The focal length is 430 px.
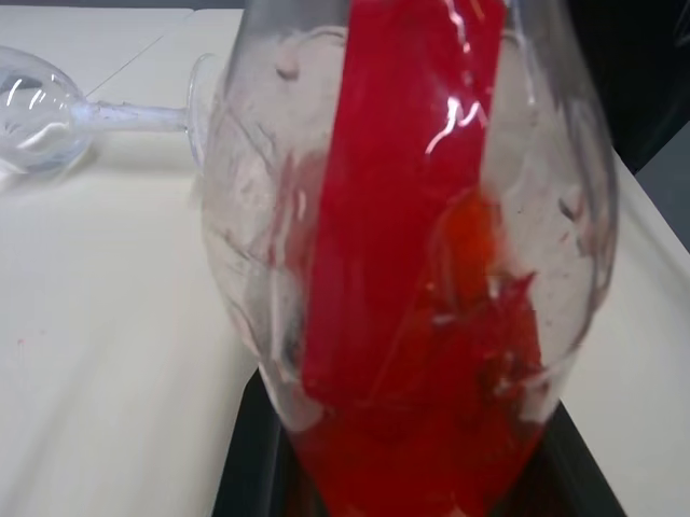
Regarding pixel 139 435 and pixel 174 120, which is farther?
pixel 174 120

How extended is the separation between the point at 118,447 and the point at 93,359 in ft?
0.135

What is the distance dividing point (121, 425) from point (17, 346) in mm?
64

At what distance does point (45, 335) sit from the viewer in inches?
6.89

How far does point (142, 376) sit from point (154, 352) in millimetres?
11

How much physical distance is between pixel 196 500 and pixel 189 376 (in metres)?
0.045

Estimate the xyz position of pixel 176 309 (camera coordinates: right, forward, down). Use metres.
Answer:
(-0.072, 0.183, 0.021)

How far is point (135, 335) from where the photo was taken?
17.4 cm

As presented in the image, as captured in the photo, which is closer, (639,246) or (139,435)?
(139,435)

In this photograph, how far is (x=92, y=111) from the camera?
0.216 metres

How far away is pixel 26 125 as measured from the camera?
220mm

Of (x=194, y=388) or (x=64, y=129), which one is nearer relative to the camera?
(x=194, y=388)

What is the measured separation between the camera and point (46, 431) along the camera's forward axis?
14.7 centimetres

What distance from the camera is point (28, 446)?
0.143 metres

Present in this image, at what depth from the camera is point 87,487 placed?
134 millimetres

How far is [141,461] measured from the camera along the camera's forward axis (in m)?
0.139

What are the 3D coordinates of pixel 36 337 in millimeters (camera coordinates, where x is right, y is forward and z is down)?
(-128, 174, 32)
